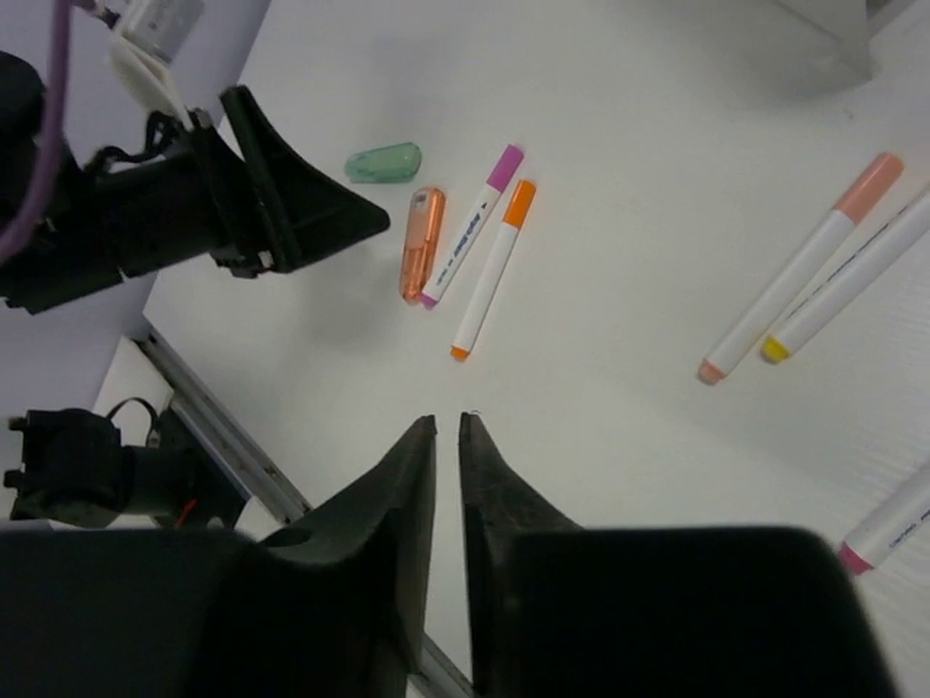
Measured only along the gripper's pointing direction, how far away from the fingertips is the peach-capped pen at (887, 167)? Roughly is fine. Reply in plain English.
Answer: The approach-axis offset between the TCP and the peach-capped pen at (887, 167) is 14 cm.
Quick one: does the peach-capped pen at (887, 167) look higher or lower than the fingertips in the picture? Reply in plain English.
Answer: The peach-capped pen at (887, 167) is higher in the picture.
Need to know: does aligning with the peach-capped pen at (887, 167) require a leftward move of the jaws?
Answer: No
